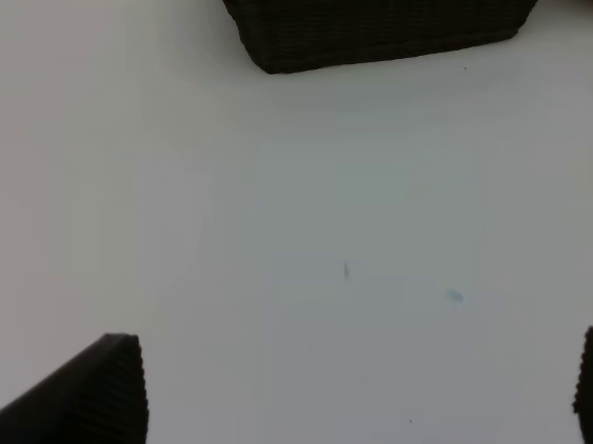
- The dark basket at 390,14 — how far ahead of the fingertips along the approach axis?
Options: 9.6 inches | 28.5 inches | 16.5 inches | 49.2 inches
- 16.5 inches
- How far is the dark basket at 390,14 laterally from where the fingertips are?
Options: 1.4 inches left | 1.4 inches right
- 1.4 inches right
